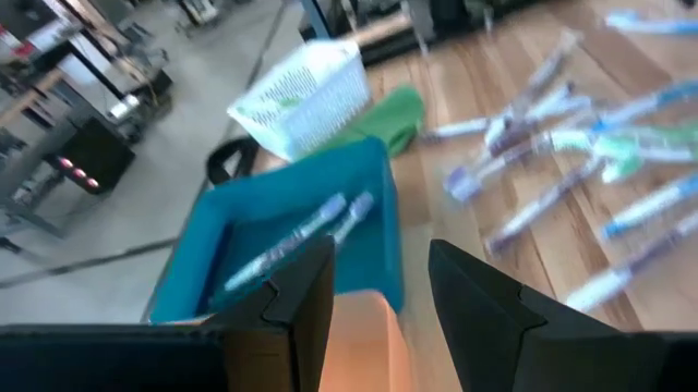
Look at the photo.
pixel (80,47) distance to camera	3.7 m
pixel (251,36)–pixel (160,207) distance	3.0 m
estimated depth of pixel (251,36)	4.6 m
depth of pixel (372,80)	0.6 m
